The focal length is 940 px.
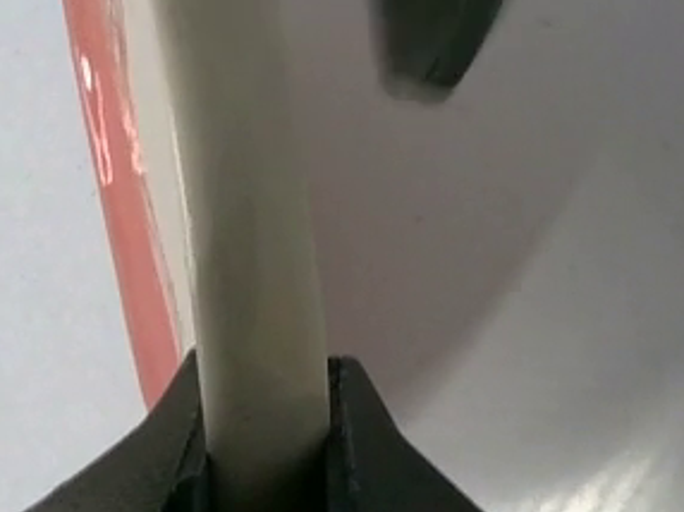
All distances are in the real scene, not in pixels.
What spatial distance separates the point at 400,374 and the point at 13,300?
0.15 metres

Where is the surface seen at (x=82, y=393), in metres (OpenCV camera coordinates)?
(-0.083, 0.044, 0.298)

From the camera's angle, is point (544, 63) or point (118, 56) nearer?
point (544, 63)

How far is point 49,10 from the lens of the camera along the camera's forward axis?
0.31 m

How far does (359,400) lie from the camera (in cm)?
11.9

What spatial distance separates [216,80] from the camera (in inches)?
3.83

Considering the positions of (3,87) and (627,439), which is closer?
(627,439)

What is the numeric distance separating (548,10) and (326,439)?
0.477ft

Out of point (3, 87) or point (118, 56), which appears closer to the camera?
point (118, 56)

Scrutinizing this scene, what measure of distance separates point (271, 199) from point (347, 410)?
0.098 ft

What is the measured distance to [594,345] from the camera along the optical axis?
0.21m

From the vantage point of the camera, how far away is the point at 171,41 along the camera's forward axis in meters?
0.10

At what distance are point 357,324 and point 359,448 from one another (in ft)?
0.47

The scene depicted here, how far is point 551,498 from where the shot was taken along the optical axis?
0.22 meters

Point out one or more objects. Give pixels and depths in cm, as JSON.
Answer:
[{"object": "cream-and-pink plate", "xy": [216, 63], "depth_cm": 9.7}]

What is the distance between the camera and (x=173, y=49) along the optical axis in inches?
3.84

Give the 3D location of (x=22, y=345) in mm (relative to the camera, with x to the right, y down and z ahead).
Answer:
(-108, 30, 313)

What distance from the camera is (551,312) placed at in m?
0.22
